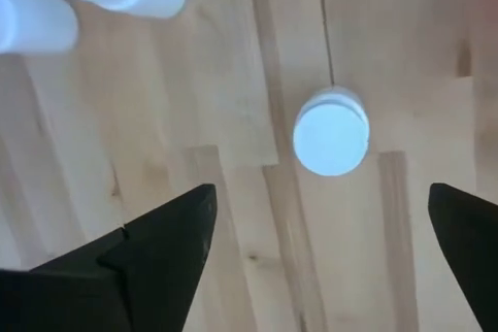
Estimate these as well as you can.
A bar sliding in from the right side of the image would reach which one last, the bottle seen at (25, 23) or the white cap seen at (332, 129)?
The bottle.
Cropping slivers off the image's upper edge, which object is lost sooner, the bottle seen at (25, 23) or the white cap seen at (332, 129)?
The bottle.
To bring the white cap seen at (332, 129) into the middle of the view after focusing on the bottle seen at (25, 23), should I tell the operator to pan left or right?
Right.
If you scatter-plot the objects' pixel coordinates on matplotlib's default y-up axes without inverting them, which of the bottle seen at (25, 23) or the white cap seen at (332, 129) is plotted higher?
The white cap.
